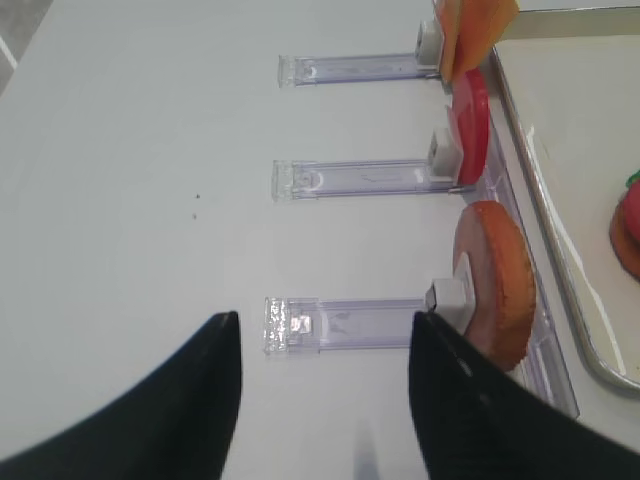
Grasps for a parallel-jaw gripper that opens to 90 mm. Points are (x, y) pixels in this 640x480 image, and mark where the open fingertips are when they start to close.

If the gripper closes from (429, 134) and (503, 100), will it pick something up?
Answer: Yes

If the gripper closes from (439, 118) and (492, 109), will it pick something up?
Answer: Yes

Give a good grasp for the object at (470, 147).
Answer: [[430, 129], [507, 117]]

